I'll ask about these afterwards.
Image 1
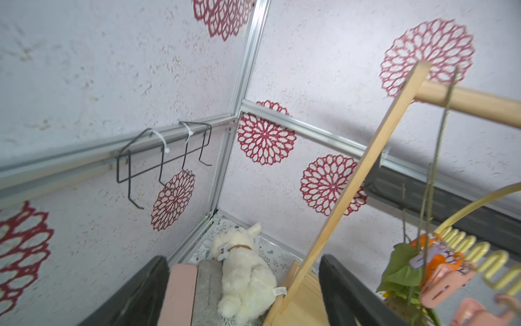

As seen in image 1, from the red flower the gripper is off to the right.
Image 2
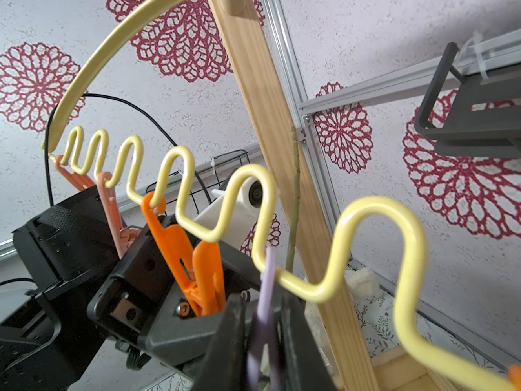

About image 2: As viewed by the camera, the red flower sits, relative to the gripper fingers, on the right.
